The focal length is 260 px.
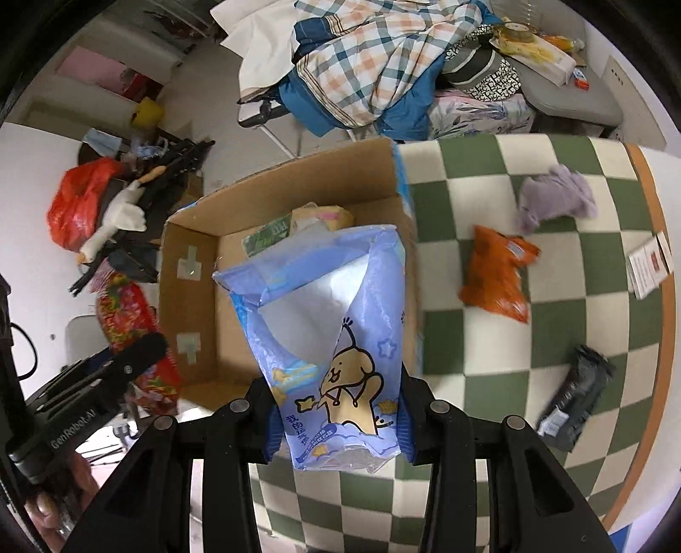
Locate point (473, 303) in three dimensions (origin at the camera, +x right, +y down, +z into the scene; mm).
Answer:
(143, 16, 252)

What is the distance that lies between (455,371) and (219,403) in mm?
276

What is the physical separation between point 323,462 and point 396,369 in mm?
53

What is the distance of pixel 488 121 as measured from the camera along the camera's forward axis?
2.050 feet

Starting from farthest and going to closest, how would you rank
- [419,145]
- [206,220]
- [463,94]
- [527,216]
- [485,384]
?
[463,94]
[206,220]
[419,145]
[485,384]
[527,216]

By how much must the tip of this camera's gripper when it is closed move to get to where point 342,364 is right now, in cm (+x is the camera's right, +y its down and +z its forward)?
(0.0, -1.2, -4.6)

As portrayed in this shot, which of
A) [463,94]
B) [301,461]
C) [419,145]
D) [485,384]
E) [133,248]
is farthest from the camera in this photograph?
[133,248]

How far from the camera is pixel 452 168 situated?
0.896ft

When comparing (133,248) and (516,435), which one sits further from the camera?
(133,248)

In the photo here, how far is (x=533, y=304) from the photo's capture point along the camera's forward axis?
23.1 cm

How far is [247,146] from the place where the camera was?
140.7cm

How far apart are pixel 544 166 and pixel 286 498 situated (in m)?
0.635

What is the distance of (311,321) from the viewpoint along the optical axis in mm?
81

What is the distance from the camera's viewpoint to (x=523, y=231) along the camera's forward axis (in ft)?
0.775

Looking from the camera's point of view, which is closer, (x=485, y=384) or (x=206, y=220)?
(x=485, y=384)

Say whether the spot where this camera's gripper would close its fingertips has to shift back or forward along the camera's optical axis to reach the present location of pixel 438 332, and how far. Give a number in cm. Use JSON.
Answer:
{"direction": "forward", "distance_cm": 14.5}

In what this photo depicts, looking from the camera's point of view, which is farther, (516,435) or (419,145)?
(419,145)

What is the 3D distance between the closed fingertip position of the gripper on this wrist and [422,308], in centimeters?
18.1

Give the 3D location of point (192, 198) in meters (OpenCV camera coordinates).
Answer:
(-0.965, -0.601, 1.476)

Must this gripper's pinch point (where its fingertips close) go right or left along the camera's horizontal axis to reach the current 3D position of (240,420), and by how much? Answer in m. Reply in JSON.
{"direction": "left", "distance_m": 0.032}

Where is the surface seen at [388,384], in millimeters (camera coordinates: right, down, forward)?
(17, 33, 85)

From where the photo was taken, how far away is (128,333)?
13.6 cm

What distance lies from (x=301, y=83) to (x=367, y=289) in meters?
0.877

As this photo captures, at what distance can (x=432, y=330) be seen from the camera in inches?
10.92

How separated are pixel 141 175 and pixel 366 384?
1.987m

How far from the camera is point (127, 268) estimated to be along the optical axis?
140.8 cm

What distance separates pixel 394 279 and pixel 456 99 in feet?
2.814
